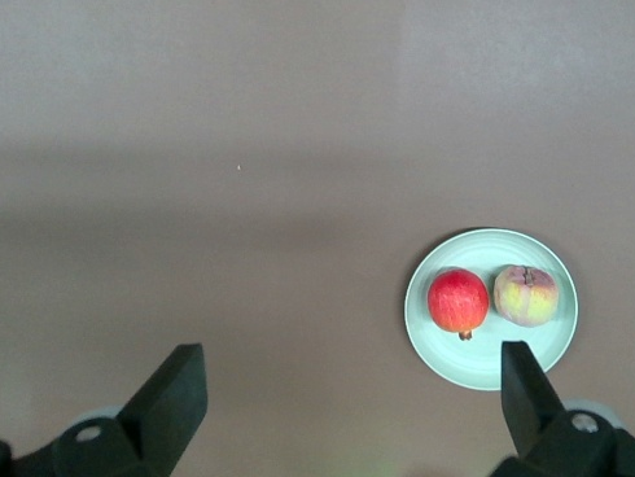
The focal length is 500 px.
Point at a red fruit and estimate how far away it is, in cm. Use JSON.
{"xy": [456, 298], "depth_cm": 60.3}
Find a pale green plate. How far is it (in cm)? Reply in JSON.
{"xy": [482, 250], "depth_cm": 65.6}
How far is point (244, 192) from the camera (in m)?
0.67
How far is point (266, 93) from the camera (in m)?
0.65
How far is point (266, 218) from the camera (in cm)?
67.4
